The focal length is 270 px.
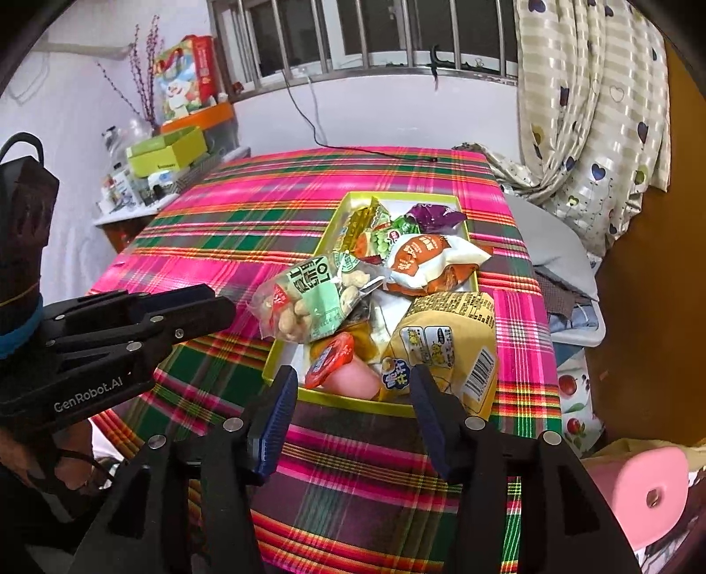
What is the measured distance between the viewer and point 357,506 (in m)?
0.14

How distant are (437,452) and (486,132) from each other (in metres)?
0.89

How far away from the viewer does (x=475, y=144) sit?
0.64m

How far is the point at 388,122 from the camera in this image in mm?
729

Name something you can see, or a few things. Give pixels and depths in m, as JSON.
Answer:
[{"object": "peanut bag", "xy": [309, 300], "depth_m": 0.188}, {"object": "red-lidded cup", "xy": [331, 360], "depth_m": 0.168}, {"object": "yellow tray", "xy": [282, 357], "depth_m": 0.208}, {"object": "yellow packet", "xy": [445, 349], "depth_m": 0.156}]

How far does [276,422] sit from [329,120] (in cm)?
95.4

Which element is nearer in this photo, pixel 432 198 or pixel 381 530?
pixel 381 530

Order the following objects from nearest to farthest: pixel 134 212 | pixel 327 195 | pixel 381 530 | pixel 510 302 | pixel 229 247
1. pixel 381 530
2. pixel 510 302
3. pixel 229 247
4. pixel 327 195
5. pixel 134 212

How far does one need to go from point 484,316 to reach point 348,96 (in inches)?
34.12

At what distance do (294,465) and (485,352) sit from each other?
14.9cm

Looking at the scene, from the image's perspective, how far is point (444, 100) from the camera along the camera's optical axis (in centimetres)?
62.0

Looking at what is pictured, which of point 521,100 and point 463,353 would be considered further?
point 521,100

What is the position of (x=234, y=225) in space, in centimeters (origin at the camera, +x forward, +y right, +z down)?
(40.8, -19.4, -12.3)

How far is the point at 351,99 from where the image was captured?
70.3 cm

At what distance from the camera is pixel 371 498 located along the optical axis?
14.4 cm

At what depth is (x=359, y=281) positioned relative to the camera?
0.641 feet

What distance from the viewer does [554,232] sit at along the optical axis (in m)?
0.59

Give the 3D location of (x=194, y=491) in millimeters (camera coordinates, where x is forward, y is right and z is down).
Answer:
(146, -123, 149)
